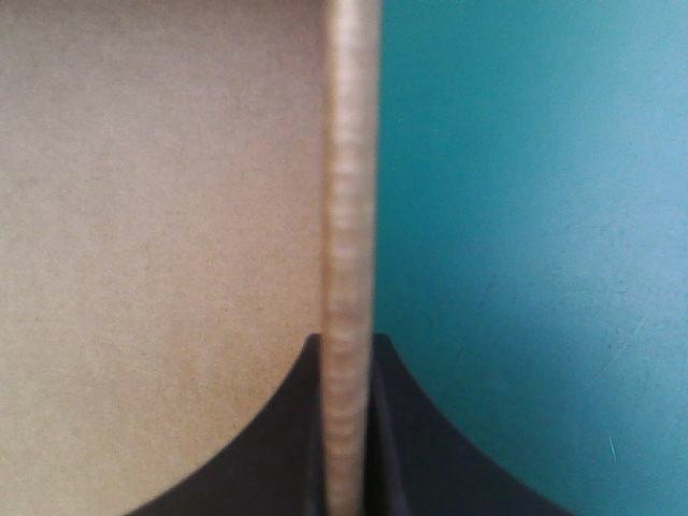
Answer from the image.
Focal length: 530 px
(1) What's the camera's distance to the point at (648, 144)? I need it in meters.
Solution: Roughly 0.341 meters.
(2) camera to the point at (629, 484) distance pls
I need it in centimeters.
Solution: Roughly 29.3 centimeters.
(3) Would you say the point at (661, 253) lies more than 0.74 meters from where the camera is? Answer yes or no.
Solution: No.
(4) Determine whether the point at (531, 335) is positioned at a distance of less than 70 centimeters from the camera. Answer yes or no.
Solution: Yes.
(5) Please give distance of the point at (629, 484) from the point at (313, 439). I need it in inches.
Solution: Roughly 11.4 inches.
